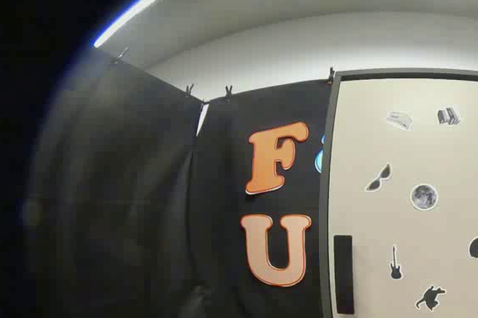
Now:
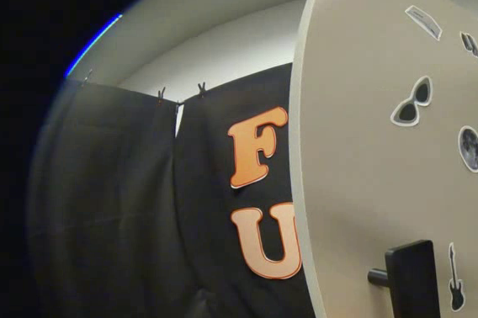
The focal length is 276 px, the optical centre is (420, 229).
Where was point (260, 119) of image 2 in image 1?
[282, 132]
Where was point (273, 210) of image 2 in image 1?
[284, 220]
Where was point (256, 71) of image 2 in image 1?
[283, 82]
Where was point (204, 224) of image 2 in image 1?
[213, 223]
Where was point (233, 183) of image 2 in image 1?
[248, 189]
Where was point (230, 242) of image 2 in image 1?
[236, 244]
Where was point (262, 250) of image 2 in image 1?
[267, 256]
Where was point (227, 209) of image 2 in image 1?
[238, 212]
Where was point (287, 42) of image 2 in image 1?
[315, 59]
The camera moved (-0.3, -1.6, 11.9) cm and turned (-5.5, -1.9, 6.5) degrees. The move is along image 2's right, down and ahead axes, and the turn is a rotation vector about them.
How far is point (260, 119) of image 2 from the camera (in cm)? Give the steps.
In image 1: (282, 132)
Lens distortion: too large to triangulate
Estimated depth ≈ 78.6 cm
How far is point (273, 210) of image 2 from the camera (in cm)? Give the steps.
In image 1: (284, 220)
Lens distortion: too large to triangulate
Estimated depth ≈ 80.2 cm
